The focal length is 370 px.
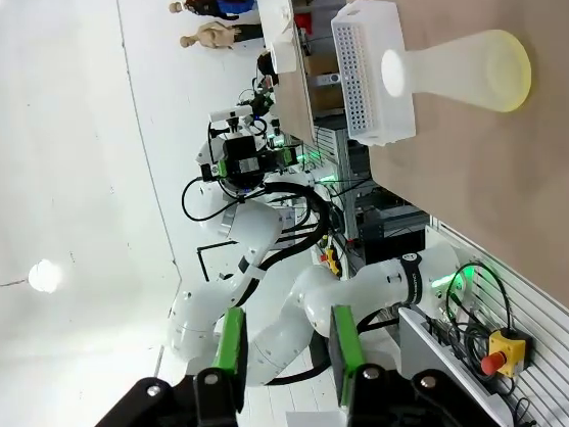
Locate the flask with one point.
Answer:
(461,70)

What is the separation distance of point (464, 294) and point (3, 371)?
4371 millimetres

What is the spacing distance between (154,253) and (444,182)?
420.5 centimetres

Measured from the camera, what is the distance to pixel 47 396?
268.1cm

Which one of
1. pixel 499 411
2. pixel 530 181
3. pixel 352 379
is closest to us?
pixel 352 379

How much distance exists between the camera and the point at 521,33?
1.093ft

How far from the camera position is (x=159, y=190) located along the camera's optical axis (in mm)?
4194

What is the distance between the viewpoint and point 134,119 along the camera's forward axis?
3.934 m

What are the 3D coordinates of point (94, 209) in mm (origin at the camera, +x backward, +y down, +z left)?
(-4037, -62, 2275)

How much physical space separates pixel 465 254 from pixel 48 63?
461.4 centimetres

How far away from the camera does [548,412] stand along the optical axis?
506 mm

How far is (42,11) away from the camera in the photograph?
3335mm

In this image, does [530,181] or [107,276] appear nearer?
[530,181]

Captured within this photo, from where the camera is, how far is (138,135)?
398.4cm

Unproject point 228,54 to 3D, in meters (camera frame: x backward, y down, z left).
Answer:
(-4.031, -1.866, 0.645)

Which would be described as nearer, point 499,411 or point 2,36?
point 499,411

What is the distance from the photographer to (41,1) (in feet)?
10.824

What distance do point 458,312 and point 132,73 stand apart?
414.8 centimetres
